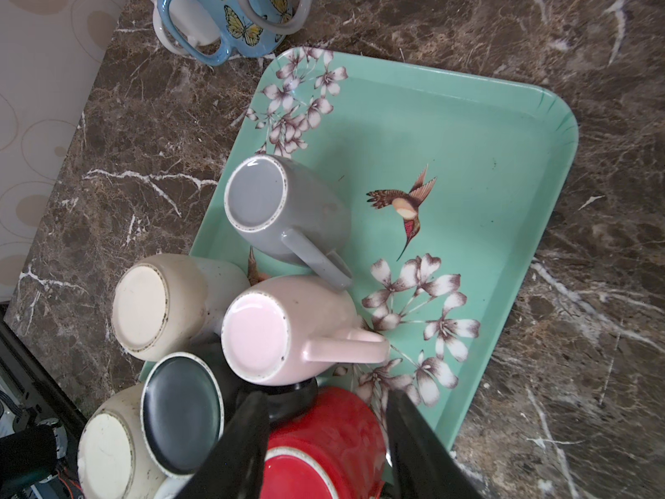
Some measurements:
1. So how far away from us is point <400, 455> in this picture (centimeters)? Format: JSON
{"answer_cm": 8.1}
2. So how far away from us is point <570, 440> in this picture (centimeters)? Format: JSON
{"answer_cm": 20.2}
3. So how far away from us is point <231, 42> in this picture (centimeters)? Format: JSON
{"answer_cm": 32.4}
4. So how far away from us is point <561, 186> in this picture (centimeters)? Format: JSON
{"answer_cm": 20.7}
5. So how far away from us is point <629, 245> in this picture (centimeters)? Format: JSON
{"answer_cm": 20.6}
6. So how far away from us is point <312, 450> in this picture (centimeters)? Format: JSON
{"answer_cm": 17.3}
